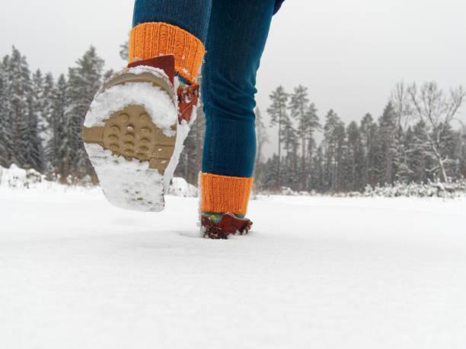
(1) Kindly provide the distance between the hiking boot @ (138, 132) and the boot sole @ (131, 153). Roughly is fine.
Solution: Roughly 4cm.
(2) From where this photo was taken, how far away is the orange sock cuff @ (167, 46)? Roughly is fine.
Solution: Roughly 75cm.
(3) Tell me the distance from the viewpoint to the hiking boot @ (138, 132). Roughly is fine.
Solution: Roughly 70cm.
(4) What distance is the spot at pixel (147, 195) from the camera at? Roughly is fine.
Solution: Roughly 75cm.
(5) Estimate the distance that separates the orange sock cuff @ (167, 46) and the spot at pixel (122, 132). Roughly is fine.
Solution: Roughly 16cm.
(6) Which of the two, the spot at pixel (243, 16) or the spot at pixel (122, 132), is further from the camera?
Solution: The spot at pixel (243, 16).
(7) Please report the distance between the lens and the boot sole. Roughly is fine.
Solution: Roughly 71cm.
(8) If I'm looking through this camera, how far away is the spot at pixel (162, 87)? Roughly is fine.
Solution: Roughly 69cm.
